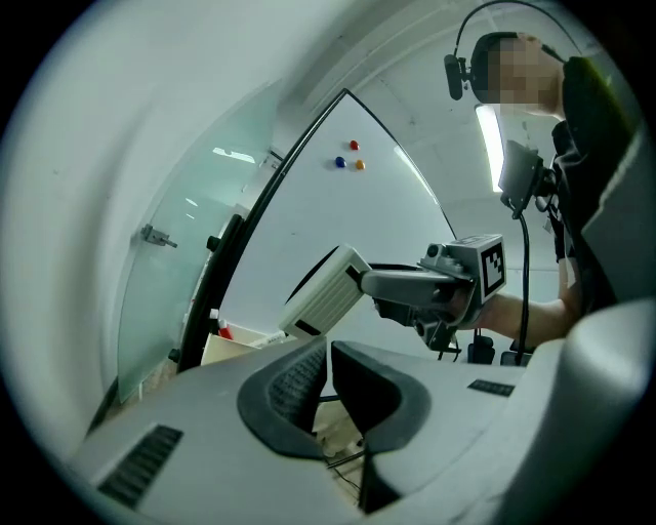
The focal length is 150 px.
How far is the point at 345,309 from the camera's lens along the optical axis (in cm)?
15.8

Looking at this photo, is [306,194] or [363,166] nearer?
[306,194]

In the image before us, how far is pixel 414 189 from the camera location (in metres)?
0.53

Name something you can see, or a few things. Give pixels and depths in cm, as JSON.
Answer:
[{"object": "eraser", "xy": [326, 289], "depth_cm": 14.9}]

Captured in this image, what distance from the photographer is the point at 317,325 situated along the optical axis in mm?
152

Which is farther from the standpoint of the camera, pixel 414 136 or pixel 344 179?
pixel 414 136

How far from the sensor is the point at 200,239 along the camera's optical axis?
1.02 metres

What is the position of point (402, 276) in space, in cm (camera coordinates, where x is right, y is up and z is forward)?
(7.2, -1.4, 14.0)

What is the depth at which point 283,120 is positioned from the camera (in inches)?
62.81

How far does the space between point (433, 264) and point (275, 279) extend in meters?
0.24

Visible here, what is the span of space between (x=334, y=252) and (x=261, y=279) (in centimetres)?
15.3

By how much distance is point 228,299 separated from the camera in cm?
21.8

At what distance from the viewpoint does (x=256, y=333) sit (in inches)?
9.30

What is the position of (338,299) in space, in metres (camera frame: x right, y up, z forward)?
(0.011, -0.039, 0.154)

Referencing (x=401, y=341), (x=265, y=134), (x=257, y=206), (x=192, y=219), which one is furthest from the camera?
(x=265, y=134)

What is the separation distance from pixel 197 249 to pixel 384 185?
1.37 metres

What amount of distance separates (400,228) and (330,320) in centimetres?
41.6

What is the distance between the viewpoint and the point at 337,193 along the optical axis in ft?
1.09
